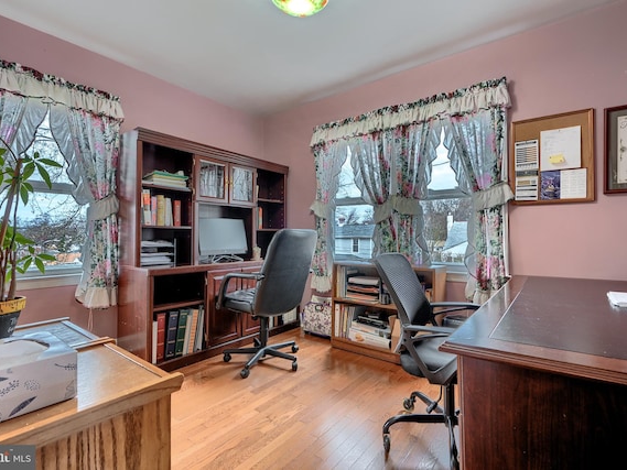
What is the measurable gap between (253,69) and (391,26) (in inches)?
49.2

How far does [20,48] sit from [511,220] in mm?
3758

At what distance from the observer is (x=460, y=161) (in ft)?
8.27

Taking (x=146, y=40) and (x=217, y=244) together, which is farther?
(x=217, y=244)

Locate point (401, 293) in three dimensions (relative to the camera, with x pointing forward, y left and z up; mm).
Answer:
(1560, -443, -293)

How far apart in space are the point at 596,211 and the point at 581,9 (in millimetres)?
1345

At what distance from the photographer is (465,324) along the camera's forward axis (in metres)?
1.05

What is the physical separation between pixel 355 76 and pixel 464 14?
1.05m

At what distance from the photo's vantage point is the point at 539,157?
87.4 inches

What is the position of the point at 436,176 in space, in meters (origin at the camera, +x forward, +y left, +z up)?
(2.76, -1.10, 0.52)

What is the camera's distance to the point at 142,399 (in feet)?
2.16

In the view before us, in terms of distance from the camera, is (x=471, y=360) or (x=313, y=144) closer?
(x=471, y=360)

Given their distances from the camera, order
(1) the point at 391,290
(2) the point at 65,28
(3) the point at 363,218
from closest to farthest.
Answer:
1. (1) the point at 391,290
2. (2) the point at 65,28
3. (3) the point at 363,218

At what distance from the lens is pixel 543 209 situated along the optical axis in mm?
2234

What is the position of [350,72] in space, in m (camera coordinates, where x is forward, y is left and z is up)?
(2.87, -0.35, 1.51)

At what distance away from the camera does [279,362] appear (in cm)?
259

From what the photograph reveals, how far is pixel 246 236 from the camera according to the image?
335 centimetres

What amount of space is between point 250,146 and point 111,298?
2.24 metres

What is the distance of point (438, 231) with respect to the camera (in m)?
2.73

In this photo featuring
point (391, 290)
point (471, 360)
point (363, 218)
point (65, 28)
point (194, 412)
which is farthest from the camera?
point (363, 218)

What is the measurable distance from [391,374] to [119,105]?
3.09 metres

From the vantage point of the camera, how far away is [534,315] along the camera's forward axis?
44.8 inches

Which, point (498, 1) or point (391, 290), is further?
point (498, 1)
